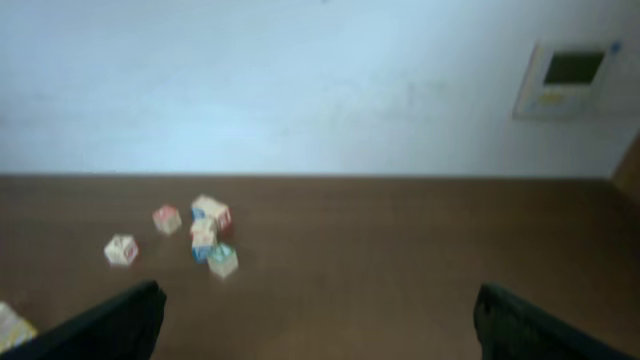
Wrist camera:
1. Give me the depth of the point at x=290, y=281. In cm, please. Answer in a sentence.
The depth of the point at x=290, y=281 is 46.2 cm.
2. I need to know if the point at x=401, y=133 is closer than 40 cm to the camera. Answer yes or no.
No
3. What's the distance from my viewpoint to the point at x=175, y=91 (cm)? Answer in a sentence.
The depth of the point at x=175, y=91 is 59.2 cm.
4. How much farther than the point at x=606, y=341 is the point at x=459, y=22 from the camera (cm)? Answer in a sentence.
The range offset of the point at x=459, y=22 beyond the point at x=606, y=341 is 12.6 cm.
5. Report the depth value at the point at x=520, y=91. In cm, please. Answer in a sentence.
The camera is separated from the point at x=520, y=91 by 56.8 cm.
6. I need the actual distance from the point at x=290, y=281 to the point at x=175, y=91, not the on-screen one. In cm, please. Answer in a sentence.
Measured in 3D, the distance from the point at x=290, y=281 to the point at x=175, y=91 is 40.0 cm.
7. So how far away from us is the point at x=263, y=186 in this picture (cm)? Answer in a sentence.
Measured from the camera, the point at x=263, y=186 is 65.5 cm away.
